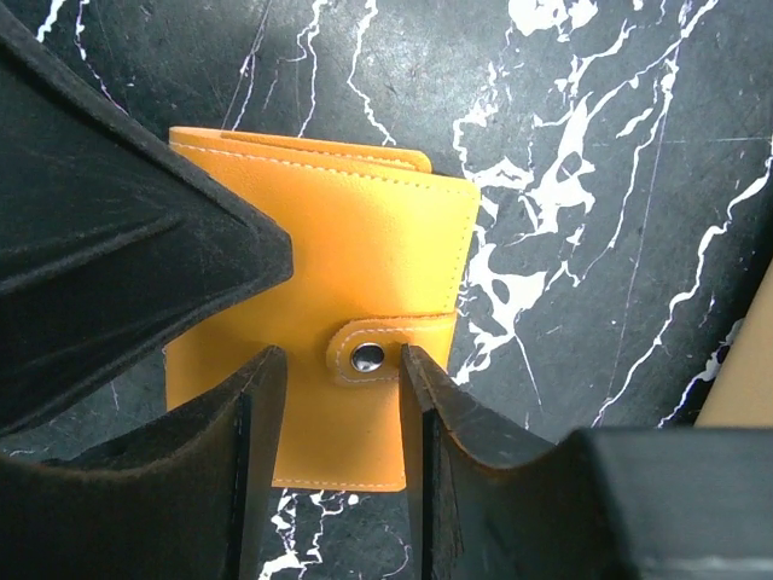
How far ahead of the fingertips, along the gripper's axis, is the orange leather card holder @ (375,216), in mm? 22 millimetres or so.
